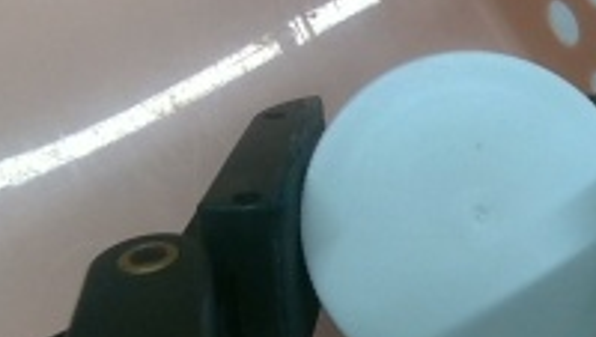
Out of the white ball near [472, 225] and the surface at [174, 165], which is closer in?
[1] the white ball near [472, 225] [2] the surface at [174, 165]
[1] the white ball near [472, 225]
More than 0.092 m between the camera and the surface at [323, 67]?
[1] No [2] Yes
[2] Yes
Is the surface at [219, 213] more than 0.042 m from where the picture was taken?
[1] No [2] Yes
[2] Yes
Can you tell me which is farther away, the surface at [344, 195] or the surface at [111, 58]?
[1] the surface at [111, 58] [2] the surface at [344, 195]
[1] the surface at [111, 58]
Please tell me the depth of the surface at [457, 141] as seen from the camera.
[1] 0.015 m [2] 0.069 m [3] 0.032 m
[2] 0.069 m
What's the z-distance of the surface at [356, 210] from the camera?
[1] 0.042 m [2] 0.118 m [3] 0.197 m [4] 0.070 m
[4] 0.070 m
Compute the norm of the vector from the white ball near [472, 225] to the surface at [457, 141].
0.009 m.
